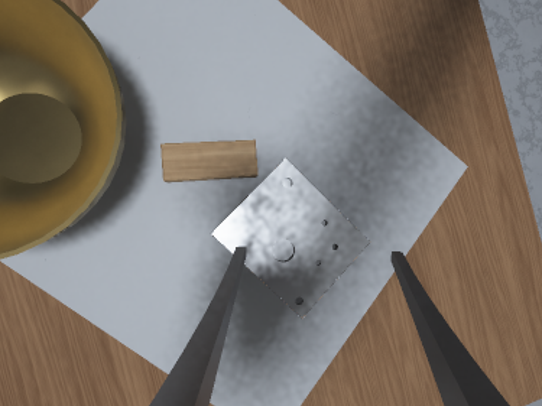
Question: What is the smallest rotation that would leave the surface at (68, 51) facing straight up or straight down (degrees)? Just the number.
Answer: 56

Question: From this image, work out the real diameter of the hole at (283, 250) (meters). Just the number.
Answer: 0.018

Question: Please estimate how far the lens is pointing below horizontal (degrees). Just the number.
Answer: 85

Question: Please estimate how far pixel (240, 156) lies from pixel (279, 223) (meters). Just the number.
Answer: 0.063

